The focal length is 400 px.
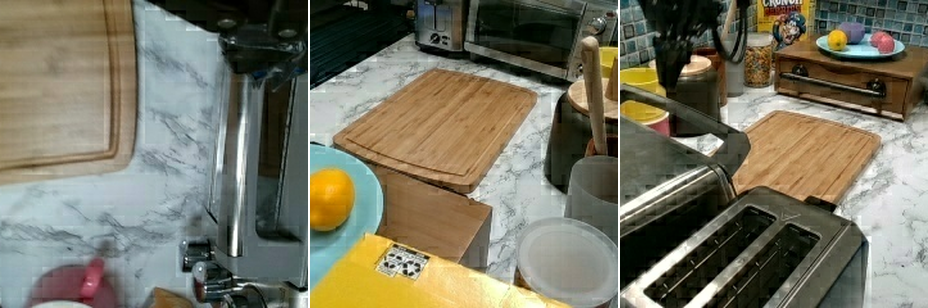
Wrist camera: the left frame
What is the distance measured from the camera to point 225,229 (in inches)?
8.99

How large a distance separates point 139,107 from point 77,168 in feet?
0.292

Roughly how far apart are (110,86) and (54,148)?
0.272 ft

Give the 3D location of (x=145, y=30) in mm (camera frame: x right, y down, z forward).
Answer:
(-8, -126, 406)

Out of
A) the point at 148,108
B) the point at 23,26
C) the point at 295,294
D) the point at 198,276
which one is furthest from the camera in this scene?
the point at 148,108

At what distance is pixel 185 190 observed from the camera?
442 millimetres

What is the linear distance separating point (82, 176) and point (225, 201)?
236mm

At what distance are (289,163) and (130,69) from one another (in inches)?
7.96

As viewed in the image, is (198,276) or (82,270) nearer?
(198,276)

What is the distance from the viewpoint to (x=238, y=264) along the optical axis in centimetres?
22.6

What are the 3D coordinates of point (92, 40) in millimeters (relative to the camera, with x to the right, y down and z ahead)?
(-58, -109, 388)

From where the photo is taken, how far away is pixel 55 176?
1.352 ft

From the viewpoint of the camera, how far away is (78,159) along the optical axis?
41.0 cm

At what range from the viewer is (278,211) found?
26.1 centimetres

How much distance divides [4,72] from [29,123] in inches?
2.05

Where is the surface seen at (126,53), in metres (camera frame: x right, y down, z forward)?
(-0.027, -0.099, 0.392)

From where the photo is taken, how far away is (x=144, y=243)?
1.485 ft

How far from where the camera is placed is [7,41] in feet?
1.262

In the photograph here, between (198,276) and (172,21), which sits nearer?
(198,276)

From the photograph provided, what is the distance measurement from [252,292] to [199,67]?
9.16 inches

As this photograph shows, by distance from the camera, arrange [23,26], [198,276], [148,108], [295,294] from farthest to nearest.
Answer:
[148,108] → [23,26] → [198,276] → [295,294]

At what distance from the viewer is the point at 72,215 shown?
0.441m

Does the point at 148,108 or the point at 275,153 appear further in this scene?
the point at 148,108
